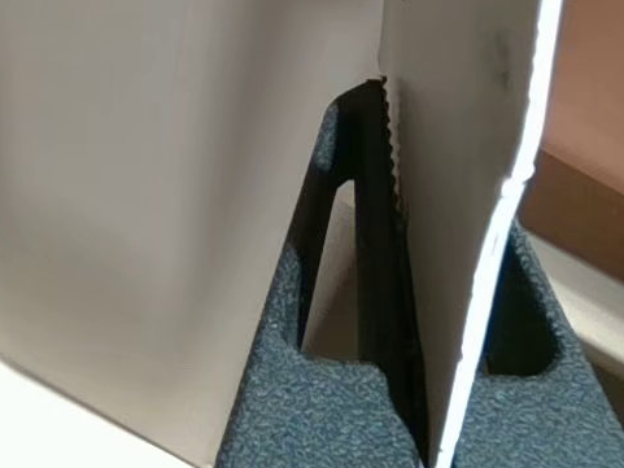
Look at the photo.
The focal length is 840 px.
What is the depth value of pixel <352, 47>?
345 mm
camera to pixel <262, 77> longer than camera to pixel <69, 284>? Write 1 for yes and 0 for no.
0
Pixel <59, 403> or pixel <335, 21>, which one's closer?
pixel <335, 21>
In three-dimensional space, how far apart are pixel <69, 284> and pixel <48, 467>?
303 mm
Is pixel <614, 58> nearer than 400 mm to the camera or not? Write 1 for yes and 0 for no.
0
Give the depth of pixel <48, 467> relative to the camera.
873 mm
